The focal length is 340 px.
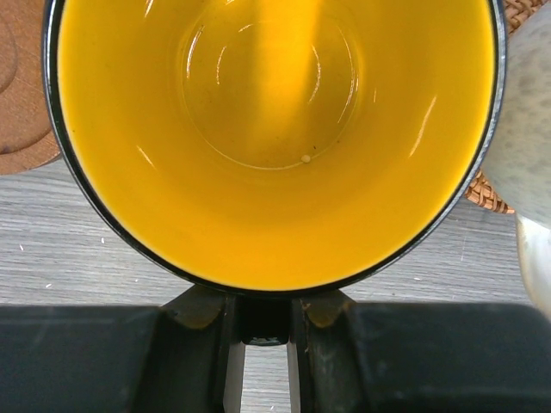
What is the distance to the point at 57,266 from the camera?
0.179 metres

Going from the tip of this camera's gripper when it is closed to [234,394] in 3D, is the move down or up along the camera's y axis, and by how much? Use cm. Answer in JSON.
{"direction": "down", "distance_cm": 3.2}

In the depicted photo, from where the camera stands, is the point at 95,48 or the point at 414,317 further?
the point at 95,48

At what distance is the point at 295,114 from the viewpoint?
0.139m

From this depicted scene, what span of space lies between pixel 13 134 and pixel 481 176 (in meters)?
0.220

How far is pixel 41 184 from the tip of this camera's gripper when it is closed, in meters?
0.116

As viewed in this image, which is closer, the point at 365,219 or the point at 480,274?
the point at 365,219

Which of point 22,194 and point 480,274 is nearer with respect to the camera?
point 22,194

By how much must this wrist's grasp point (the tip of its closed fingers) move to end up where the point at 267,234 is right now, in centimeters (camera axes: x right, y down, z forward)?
(0.1, -1.1, -5.2)

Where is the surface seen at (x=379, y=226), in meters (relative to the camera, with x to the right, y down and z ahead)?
(0.028, 0.004, 0.088)

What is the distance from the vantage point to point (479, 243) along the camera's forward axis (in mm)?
184

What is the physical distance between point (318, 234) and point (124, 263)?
5.00 inches

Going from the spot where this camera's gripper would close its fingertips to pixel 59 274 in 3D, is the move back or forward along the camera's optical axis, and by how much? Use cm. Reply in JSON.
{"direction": "forward", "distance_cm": 3.1}

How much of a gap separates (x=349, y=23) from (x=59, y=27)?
0.095 meters

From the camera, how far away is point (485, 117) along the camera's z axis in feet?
0.254

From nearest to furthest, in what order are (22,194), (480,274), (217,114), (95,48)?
(95,48), (217,114), (22,194), (480,274)

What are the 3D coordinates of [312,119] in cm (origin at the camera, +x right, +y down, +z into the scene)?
(1.7, -3.8, 13.9)

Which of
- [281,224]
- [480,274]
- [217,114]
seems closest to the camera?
[281,224]

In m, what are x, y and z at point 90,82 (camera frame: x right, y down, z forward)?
(-0.041, -0.029, 0.075)

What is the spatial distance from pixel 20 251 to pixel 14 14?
0.112 m

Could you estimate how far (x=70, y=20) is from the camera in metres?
0.067

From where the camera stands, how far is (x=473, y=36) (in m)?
0.076

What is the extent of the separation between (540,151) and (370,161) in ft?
0.174

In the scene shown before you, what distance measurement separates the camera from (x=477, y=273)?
0.624 ft

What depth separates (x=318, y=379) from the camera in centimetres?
6.2

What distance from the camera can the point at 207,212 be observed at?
99mm

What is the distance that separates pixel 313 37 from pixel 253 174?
58 mm
